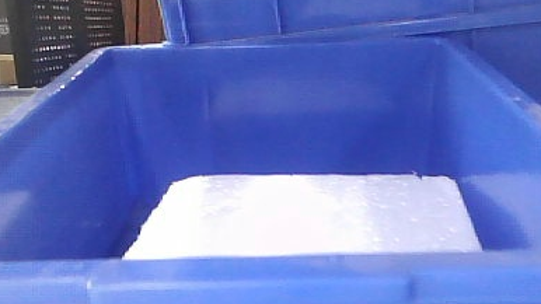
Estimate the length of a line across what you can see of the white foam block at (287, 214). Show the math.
Real span ≈ 23.9 cm
Opposite edges: (149, 218), (466, 210)
Apparent span = √((466 - 149)² + (218 - 210)²) = 317 px
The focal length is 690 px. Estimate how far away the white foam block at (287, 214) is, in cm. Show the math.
Depth = focal length × real span / apparent span = 690 × 23.9 / 317 = 52.0 cm
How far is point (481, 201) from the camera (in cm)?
50.3
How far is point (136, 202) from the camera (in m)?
0.707
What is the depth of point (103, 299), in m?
0.255
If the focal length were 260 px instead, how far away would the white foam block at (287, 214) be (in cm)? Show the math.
Depth = focal length × real span / apparent span = 260 × 23.9 / 317 = 19.6 cm
